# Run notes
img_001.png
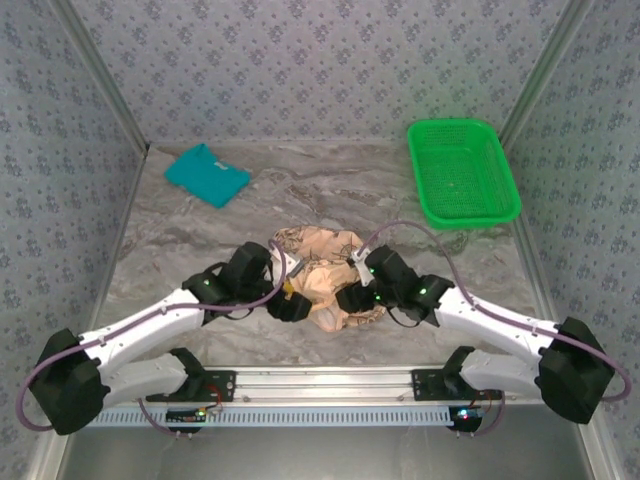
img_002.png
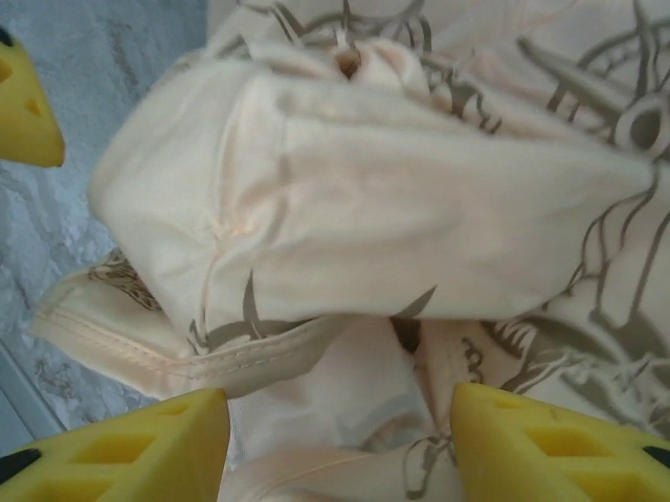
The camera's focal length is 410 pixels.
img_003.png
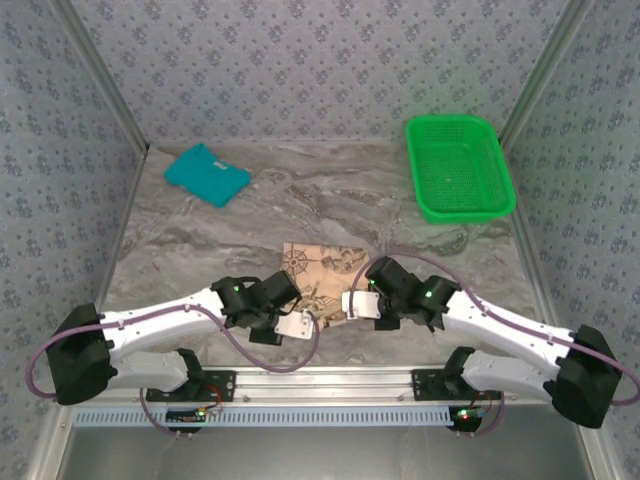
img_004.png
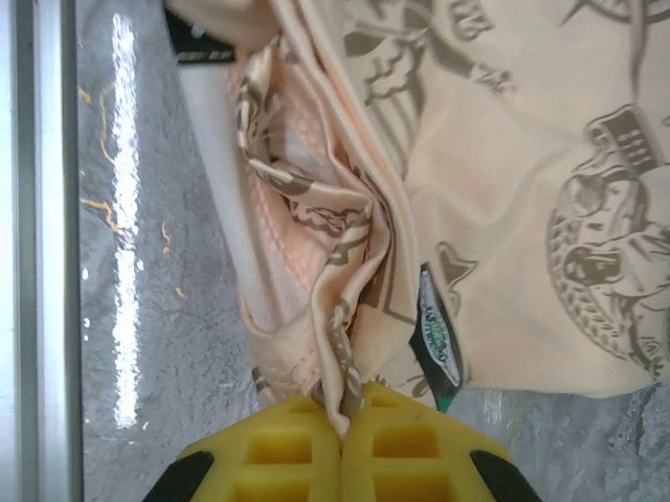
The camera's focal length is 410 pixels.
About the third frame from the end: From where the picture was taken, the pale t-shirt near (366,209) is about 0.098 m away.
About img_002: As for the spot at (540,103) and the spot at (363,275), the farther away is the spot at (540,103).
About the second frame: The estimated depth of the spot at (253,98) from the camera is 0.096 m.
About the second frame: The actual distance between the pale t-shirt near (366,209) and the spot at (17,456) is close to 0.079 m.
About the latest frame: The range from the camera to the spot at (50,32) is 0.167 m.
